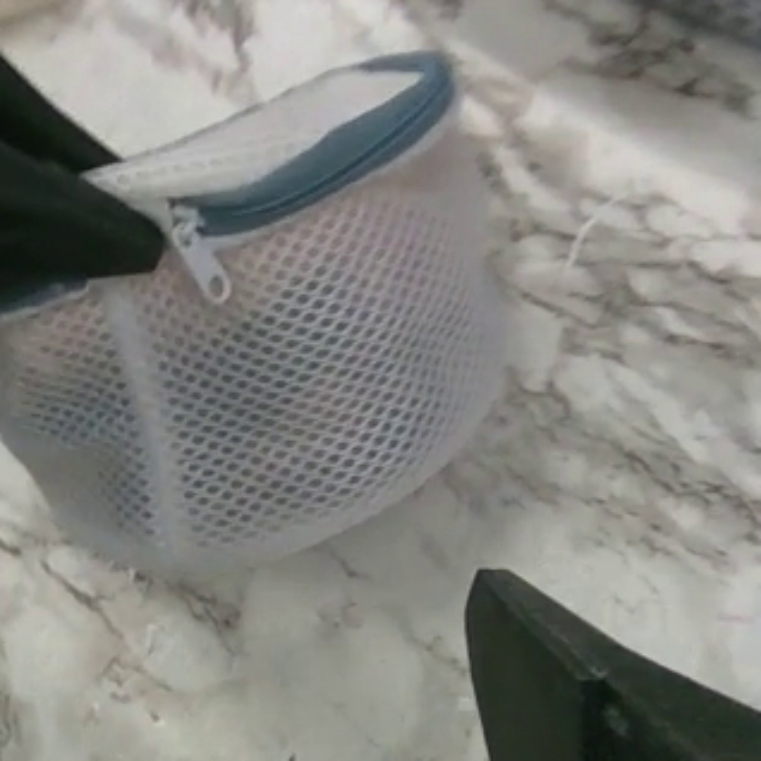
Set the gripper width for the laundry bag: how wide is it?
(A) 14.8 cm
(B) 67.8 cm
(C) 6.9 cm
(D) 31.7 cm

A

